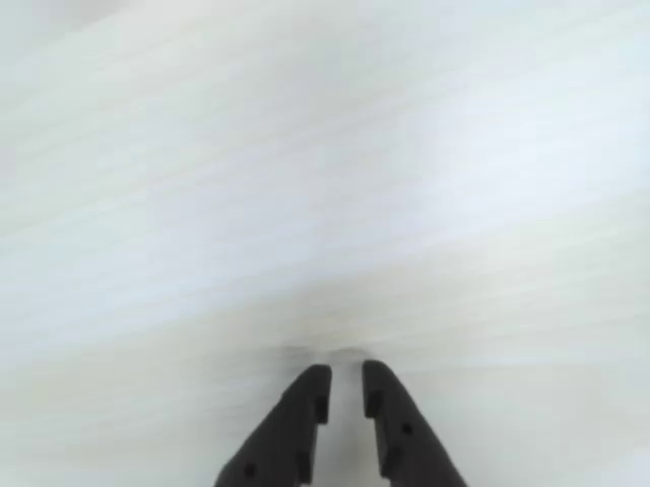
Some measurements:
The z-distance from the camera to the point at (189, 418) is 14 centimeters.
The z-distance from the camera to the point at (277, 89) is 12 centimeters.
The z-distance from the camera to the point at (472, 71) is 11 centimeters.
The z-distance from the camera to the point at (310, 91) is 12 centimeters.
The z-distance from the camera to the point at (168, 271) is 14 centimeters.
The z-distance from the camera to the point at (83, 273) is 14 centimeters.
